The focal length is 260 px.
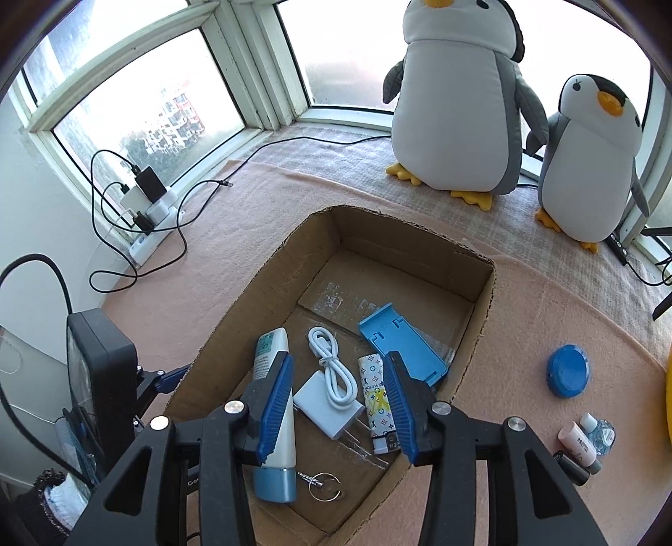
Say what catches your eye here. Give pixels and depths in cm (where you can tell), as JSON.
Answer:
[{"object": "open cardboard box", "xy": [483, 319], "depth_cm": 14.9}, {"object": "patterned lighter", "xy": [376, 399], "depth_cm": 18.5}, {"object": "blue plastic stand", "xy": [403, 345]}, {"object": "blue round lid", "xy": [568, 371]}, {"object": "key ring", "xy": [324, 489]}]

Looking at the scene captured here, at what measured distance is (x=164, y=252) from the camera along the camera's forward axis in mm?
371

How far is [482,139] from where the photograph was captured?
21.3cm

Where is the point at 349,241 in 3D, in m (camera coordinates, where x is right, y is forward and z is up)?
(0.012, 0.268, 0.052)

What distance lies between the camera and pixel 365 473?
16.4cm

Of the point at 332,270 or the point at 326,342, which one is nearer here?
the point at 326,342

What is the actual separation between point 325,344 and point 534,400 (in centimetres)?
19.3

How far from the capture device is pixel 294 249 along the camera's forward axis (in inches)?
9.13

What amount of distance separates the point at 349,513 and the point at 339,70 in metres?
0.638

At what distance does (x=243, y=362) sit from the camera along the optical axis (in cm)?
22.5

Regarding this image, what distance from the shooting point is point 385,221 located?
0.696 ft

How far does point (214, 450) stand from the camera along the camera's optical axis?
5.5cm

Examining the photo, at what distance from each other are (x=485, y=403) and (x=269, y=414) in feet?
0.599

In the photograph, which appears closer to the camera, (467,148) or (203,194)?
(467,148)

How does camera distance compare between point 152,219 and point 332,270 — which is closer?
point 332,270

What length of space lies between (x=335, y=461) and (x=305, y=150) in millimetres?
470

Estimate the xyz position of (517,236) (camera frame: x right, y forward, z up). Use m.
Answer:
(0.211, 0.246, 0.065)

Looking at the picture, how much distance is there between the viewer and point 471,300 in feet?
0.701
